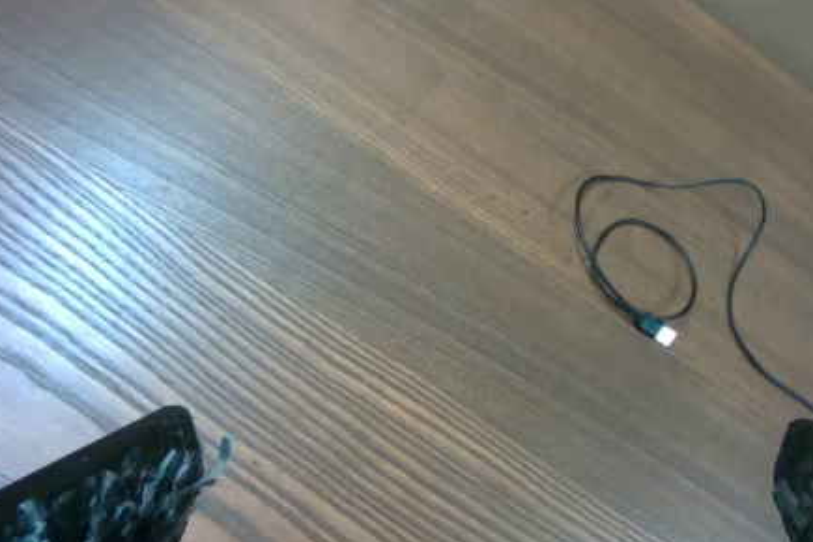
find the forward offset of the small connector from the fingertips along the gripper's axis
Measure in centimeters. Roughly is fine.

32

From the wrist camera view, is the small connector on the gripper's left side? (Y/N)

N.

